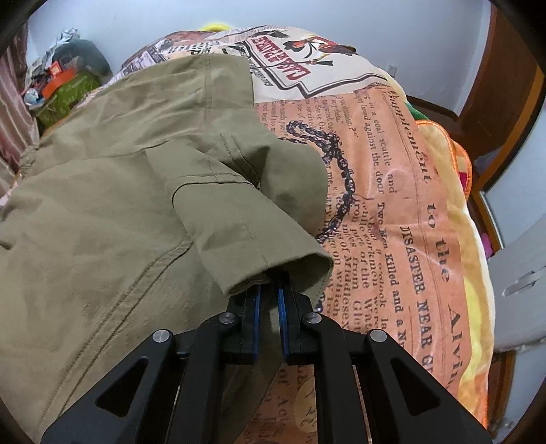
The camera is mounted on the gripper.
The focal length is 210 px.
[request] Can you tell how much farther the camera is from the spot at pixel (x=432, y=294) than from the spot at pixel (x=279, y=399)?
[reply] 3.6 centimeters.
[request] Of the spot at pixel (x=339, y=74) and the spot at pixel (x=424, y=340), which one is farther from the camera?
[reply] The spot at pixel (x=339, y=74).
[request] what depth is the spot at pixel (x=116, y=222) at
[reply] 10.9 centimeters.
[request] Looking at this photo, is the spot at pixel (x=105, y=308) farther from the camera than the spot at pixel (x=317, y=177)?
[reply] No.
